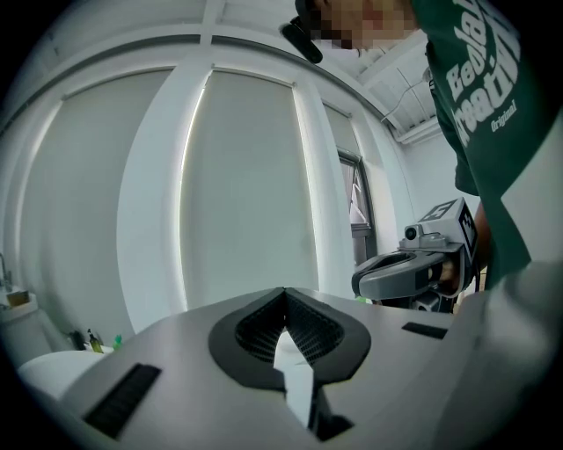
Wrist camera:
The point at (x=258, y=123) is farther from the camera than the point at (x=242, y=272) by 5.4 inches.
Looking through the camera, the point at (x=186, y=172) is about 19.9 inches away.
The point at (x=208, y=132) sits 24.6 inches from the camera.
